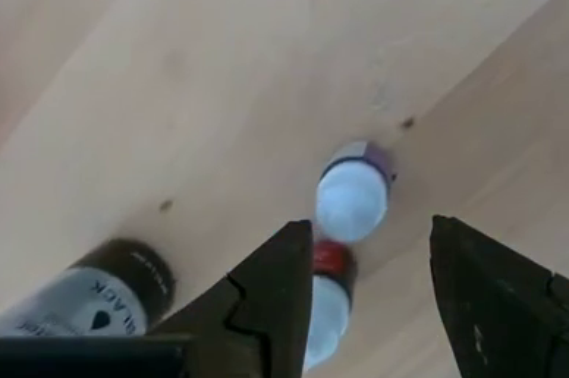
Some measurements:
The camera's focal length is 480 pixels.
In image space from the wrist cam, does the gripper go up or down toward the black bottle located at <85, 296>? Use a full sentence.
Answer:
In the camera picture, the jaws need to travel toward the black bottle located at <85, 296> by going down.
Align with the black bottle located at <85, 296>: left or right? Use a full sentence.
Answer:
To line up with the black bottle located at <85, 296>, the gripper must shift left.
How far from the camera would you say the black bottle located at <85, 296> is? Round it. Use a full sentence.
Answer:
From the lens, the black bottle located at <85, 296> is about 0.13 meters away.
